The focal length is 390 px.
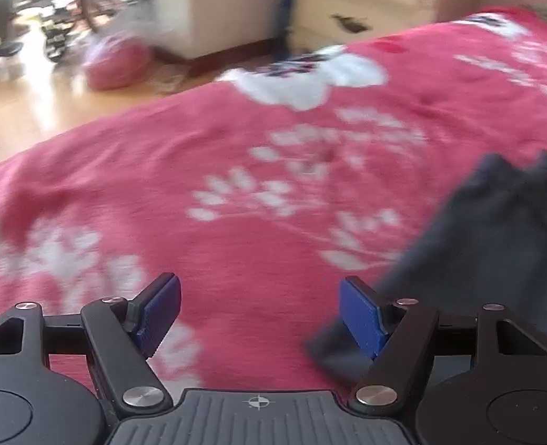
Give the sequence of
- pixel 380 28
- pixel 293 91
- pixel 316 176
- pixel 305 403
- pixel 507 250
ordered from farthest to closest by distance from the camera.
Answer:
pixel 380 28, pixel 293 91, pixel 316 176, pixel 507 250, pixel 305 403

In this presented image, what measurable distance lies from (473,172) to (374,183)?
0.08m

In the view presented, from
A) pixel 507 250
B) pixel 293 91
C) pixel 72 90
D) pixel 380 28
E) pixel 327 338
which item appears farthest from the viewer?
pixel 72 90

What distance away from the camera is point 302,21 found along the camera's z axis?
1242mm

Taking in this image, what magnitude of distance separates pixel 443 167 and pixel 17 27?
71.02 inches

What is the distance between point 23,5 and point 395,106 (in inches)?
64.56

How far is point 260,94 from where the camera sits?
1.107 feet

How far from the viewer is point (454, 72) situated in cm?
43.9

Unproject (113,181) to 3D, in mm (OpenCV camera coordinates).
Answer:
(-105, -26, 245)

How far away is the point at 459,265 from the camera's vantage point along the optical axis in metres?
0.21

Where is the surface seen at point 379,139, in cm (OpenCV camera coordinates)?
(8.7, -6.7, 31.1)

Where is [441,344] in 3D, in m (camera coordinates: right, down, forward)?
(0.043, 0.032, 0.093)

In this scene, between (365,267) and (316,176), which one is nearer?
(365,267)

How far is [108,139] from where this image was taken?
0.28m

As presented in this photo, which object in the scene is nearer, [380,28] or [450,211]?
[450,211]

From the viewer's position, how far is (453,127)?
0.34 metres

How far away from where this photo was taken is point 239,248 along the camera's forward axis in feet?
0.72

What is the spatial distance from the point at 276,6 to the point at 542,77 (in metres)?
1.12

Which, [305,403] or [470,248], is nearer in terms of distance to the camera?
[305,403]

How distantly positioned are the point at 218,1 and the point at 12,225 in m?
1.25

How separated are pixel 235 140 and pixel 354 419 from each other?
0.25 m

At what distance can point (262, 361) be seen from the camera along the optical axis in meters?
0.18

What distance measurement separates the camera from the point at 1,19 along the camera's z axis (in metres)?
1.18
